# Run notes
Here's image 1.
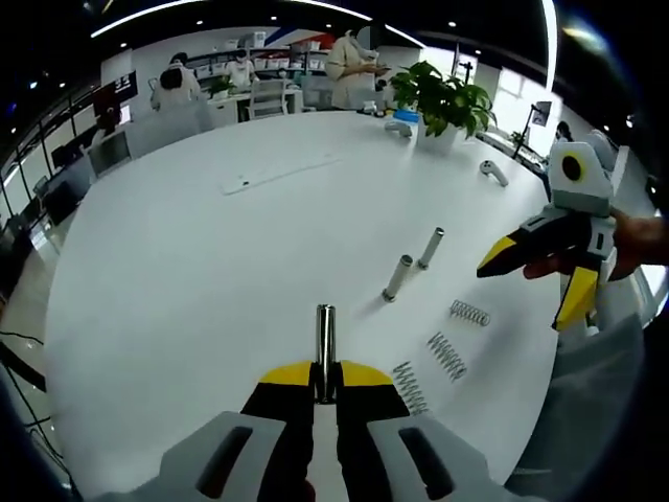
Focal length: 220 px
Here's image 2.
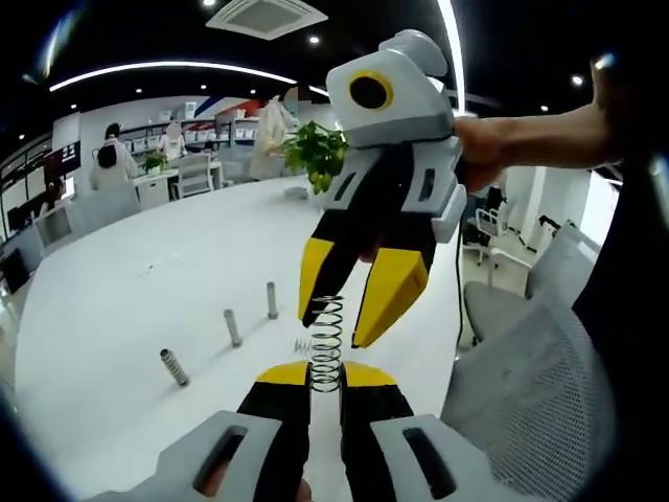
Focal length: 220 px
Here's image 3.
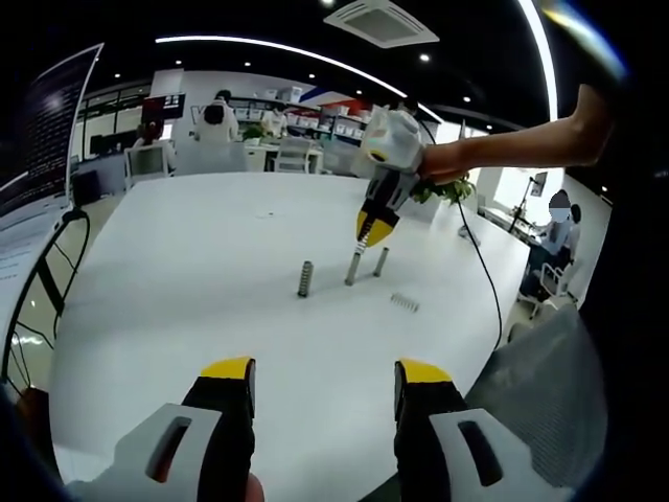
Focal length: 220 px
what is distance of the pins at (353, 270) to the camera The camera is 366 millimeters from the pins at (353, 270).
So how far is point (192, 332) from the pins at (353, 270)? 261 millimeters or so.
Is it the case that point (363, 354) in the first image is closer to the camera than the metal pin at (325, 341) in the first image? no
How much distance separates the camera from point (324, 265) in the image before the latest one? Estimated at 117 millimeters.
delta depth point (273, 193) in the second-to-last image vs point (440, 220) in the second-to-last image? My estimate is 927 millimeters.
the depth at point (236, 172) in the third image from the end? Somewhere near 415 millimeters.
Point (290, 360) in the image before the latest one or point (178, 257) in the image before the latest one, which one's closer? It looks like point (290, 360) in the image before the latest one is nearer.
